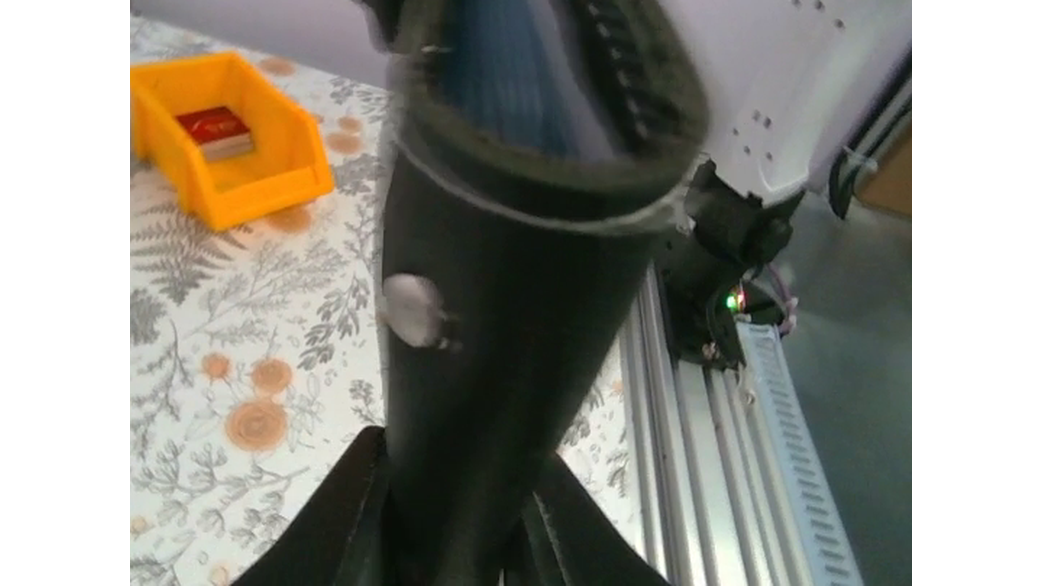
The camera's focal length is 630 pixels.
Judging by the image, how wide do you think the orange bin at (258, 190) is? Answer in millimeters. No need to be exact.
169 millimeters
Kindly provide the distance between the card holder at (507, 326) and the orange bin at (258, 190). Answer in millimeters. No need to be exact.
513 millimeters
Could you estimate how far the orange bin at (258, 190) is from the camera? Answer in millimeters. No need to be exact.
534 millimeters
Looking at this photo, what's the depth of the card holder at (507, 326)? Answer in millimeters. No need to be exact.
49 millimeters
